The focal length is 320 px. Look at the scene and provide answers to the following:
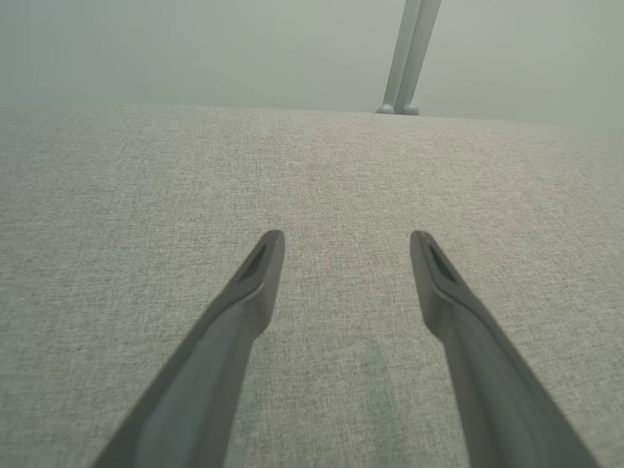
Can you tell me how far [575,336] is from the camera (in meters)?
0.141

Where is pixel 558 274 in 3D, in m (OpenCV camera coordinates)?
(0.138, 0.023, 0.166)

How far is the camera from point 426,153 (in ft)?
0.798

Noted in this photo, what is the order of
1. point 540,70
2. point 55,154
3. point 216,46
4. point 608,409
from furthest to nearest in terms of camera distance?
point 540,70 > point 216,46 > point 55,154 > point 608,409

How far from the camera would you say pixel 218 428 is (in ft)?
0.222

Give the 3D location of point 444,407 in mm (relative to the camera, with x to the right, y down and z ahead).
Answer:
(51, 66, 118)

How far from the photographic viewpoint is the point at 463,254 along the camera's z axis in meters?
0.171

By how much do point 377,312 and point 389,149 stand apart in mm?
146

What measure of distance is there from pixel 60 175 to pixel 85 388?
138 millimetres

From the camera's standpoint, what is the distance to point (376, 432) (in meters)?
0.112

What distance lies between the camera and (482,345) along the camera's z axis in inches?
2.63

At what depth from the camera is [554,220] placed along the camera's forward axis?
19.7 cm

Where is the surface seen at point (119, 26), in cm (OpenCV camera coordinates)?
(-26.9, -29.0, 44.9)

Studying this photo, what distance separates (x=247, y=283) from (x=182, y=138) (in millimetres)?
182

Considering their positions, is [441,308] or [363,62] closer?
[441,308]

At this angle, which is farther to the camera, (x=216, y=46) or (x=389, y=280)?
(x=216, y=46)

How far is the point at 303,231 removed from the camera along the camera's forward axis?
174mm

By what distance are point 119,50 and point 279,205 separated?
0.460m

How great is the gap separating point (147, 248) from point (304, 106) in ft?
1.614

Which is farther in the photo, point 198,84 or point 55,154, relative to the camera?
point 198,84

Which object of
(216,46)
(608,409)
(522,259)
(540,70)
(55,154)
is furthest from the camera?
(540,70)

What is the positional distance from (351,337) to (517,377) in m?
0.080

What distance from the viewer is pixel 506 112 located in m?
0.671
